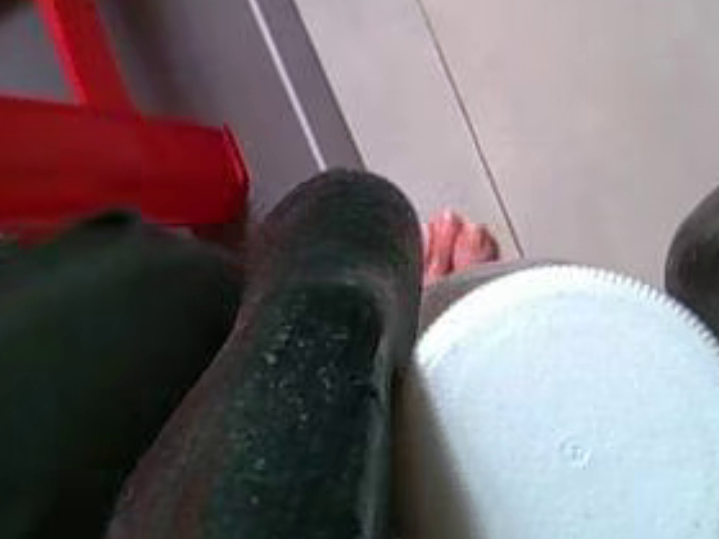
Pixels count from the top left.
Question: Depth of the point at (80, 70) from the viewer?
[A] 129.7 centimeters
[B] 71.5 centimeters
Answer: [B] 71.5 centimeters

Question: Need depth of the point at (157, 39) from the camera.
[A] 80.3 centimeters
[B] 24.8 centimeters
[C] 44.6 centimeters
[D] 144.6 centimeters
Answer: [A] 80.3 centimeters

Question: How much distance separates the camera from the point at (694, 396)?
[A] 7.2 centimeters
[B] 3.2 centimeters
[C] 4.8 centimeters
[D] 10.8 centimeters
Answer: [A] 7.2 centimeters

Question: Compare the point at (674, 116) with the point at (360, 406): which one is closer to the camera?
[A] the point at (360, 406)
[B] the point at (674, 116)
Answer: [A] the point at (360, 406)

Question: Compute the depth of the point at (466, 453) in camera coordinates.
[A] 17.3 centimeters
[B] 4.9 centimeters
[C] 11.4 centimeters
[D] 7.4 centimeters
Answer: [D] 7.4 centimeters

Question: Distance of the point at (566, 114) from the lens?
[A] 66.6 centimeters
[B] 30.5 centimeters
Answer: [A] 66.6 centimeters

Question: Between the point at (80, 70) and the point at (157, 39), how far is it?
[A] 6.7 centimeters
[B] 10.3 centimeters
Answer: [B] 10.3 centimeters

Question: Judging from the image, how far is the point at (466, 453) from the point at (360, 406)?
Answer: 1.3 centimeters.

